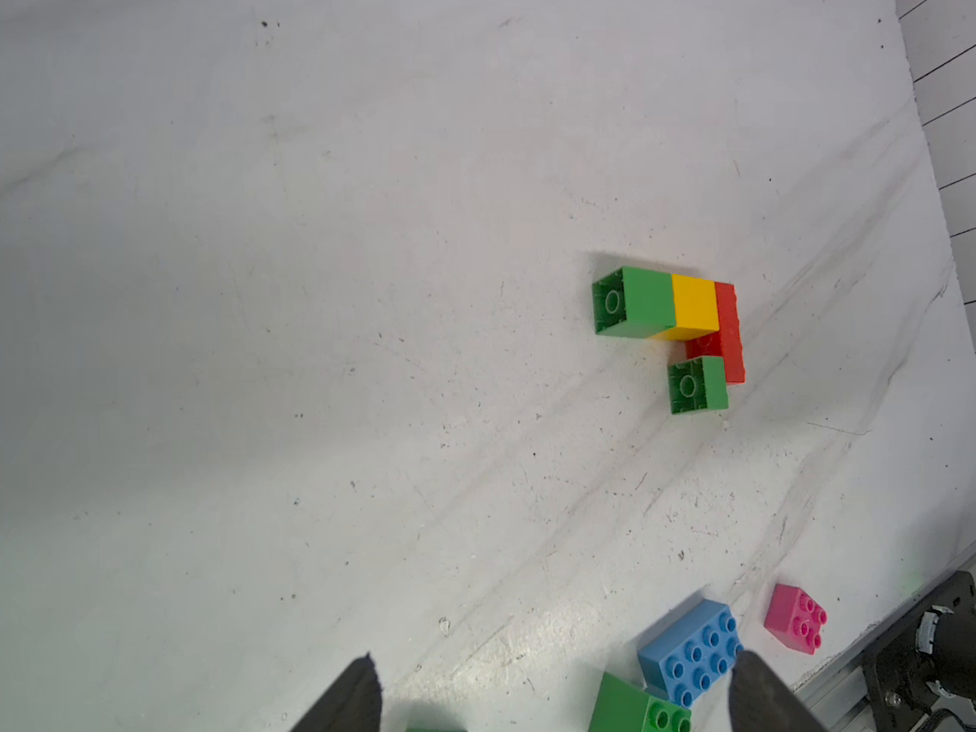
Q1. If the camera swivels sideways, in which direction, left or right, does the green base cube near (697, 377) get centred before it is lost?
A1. right

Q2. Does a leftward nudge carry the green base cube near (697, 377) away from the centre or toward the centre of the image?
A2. toward the centre

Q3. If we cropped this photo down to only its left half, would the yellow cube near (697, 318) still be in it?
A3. no

